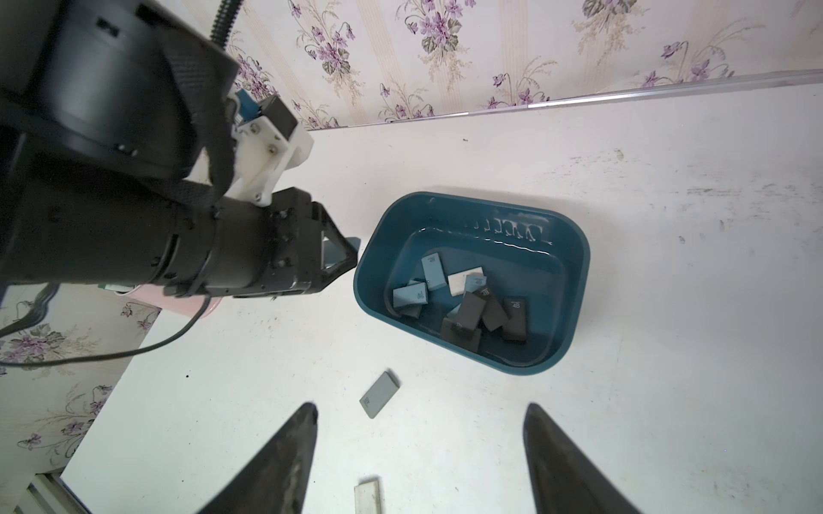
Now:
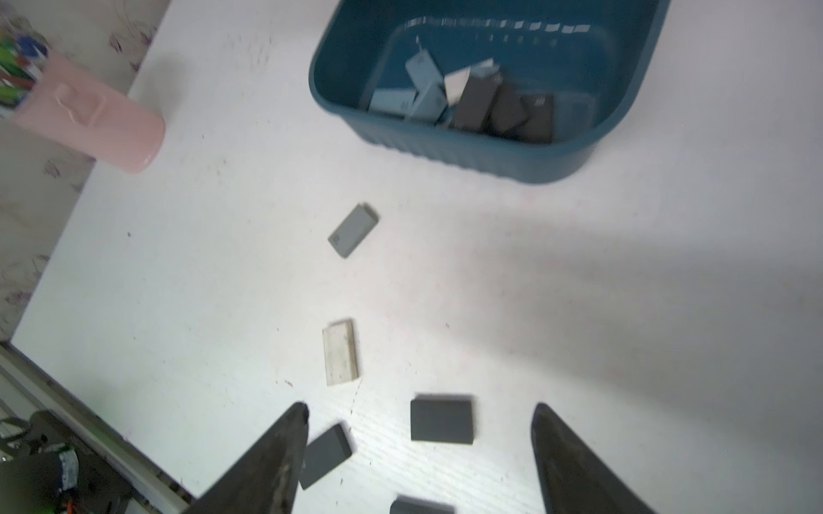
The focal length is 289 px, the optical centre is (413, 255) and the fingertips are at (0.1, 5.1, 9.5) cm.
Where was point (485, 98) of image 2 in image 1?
[477, 308]
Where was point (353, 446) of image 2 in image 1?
out of view
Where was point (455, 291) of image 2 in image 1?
[462, 457]
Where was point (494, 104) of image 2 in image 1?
[484, 311]
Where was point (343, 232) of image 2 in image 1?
[372, 396]
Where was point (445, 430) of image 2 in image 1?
out of view
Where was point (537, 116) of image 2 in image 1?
[516, 316]
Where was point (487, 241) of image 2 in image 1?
[485, 413]
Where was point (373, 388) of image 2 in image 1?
out of view
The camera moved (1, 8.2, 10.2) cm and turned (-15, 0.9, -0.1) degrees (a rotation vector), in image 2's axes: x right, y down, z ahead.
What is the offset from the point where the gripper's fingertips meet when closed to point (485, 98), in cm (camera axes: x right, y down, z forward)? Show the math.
In image 1: (477, 308)
Lens distortion: small, but non-square pixels can throw off triangulation
Depth by eye ≈ 22.1 cm
Right of the camera ≈ 5.5 cm
Down from the camera ≈ -11.2 cm
Offset = (right, down, depth) − fingertips = (5.5, -11.2, 22.1) − (0.1, 5.1, 9.5) = (5.4, -16.3, 12.6) cm
Would the fingertips close on that exact spot? no
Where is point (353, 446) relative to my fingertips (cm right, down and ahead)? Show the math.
In image 1: out of view, so can't triangulate
Depth by eye ≈ 23.0 cm
Right of the camera ≈ -4.8 cm
Down from the camera ≈ 14.3 cm
Offset = (right, down, depth) − fingertips = (-4.8, 14.3, 23.0) − (0.1, 5.1, 9.5) = (-4.9, 9.2, 13.5) cm
Would the fingertips close on that exact spot? no
